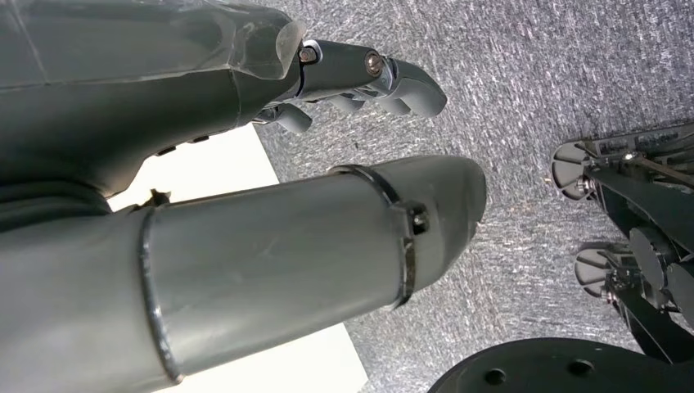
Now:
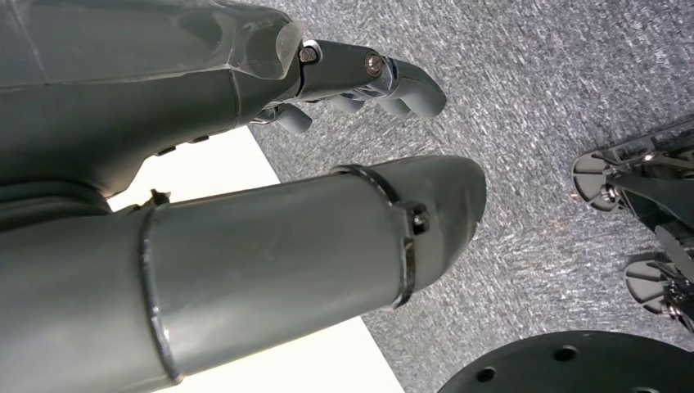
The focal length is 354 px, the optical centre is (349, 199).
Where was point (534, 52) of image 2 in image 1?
[544, 28]
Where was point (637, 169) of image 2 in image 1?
[615, 165]
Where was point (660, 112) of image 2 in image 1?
[648, 113]
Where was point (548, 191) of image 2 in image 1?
[524, 171]
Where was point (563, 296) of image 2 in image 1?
[515, 270]
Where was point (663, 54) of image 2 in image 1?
[668, 55]
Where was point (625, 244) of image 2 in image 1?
[582, 231]
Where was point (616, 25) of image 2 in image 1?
[633, 15]
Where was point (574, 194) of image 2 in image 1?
[548, 179]
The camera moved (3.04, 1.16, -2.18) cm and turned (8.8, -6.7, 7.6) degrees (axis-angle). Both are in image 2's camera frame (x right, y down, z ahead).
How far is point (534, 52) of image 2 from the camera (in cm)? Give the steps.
Match in image 1: (544, 28)
Lens distortion: small
With the camera's turn undone = (544, 28) rotated by (-8.8, 6.7, -7.6) degrees = (565, 55)
Parallax in x = 565 - 534 = 31 px
Pixels from centre = 565 - 349 = 216 px
Depth = (focal length · move right - pixels from centre · move ahead) / parallax = (354 · 3.04 - 216 · (-2.18)) / 31 = (1076.16 - (-470.88)) / 31 = 1547.04 / 31 = 49.9 cm
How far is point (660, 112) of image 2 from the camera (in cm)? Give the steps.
Match in image 1: (648, 113)
Lens distortion: small
With the camera's turn undone = (648, 113) rotated by (-8.8, 6.7, -7.6) degrees = (702, 118)
Parallax in x = 702 - 660 = 42 px
Pixels from centre = 702 - 349 = 353 px
Depth = (focal length · move right - pixels from centre · move ahead) / parallax = (354 · 3.04 - 353 · (-2.18)) / 42 = (1076.16 - (-769.54)) / 42 = 1845.7 / 42 = 43.9 cm
